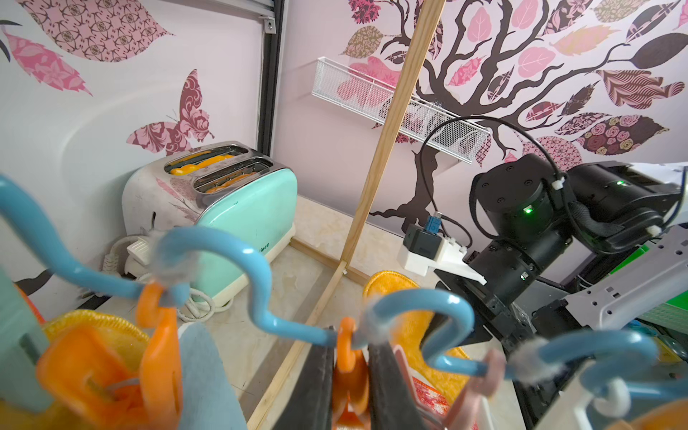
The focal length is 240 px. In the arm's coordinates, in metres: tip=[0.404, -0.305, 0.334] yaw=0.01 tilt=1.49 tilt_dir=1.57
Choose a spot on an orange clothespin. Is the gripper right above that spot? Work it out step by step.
Orange clothespin: at (347, 372)
Going straight down, the gripper lands at: (347, 341)
Error right in the picture ≈ -0.002 m
Error up in the picture ≈ -0.017 m
Picture right, in the arm's axes = (cos(yaw), sin(yaw)) = (cos(0.01), sin(0.01)) = (1.000, 0.010)
Picture up, in the arm's axes = (-sin(yaw), cos(yaw)) = (-0.010, 1.000)
Move = error right × picture right + error up × picture up = -0.002 × (1.000, 0.010) + (-0.017) × (-0.010, 1.000) = (-0.002, -0.017) m
New position = tip + move = (0.404, -0.305) + (-0.002, -0.017) = (0.402, -0.322) m
Length of the move = √((-0.002)² + (-0.017)²) = 0.017 m
Lined up (within 0.02 m)? 0.017 < 0.02, so yes
